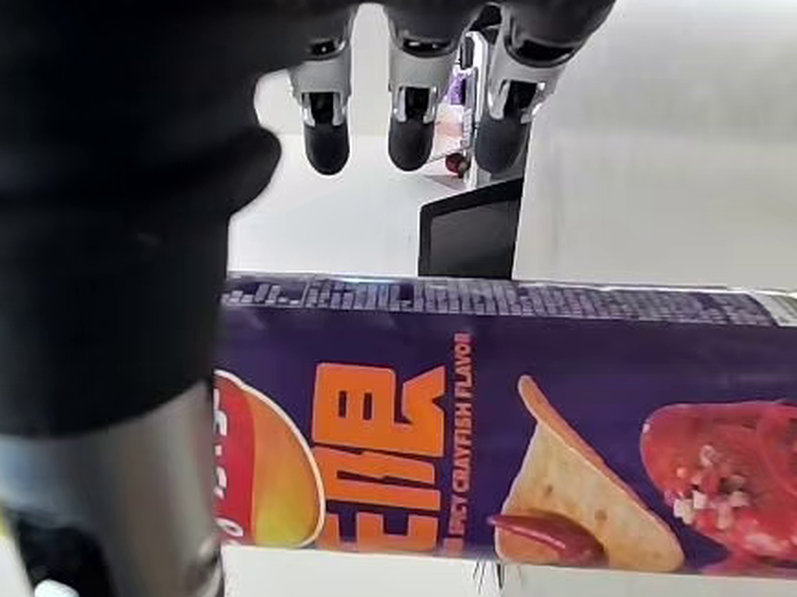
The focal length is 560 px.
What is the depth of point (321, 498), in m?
0.097
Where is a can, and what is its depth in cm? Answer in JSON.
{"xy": [584, 426], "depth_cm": 9.3}
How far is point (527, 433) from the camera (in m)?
0.094
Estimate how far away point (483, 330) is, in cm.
9.6
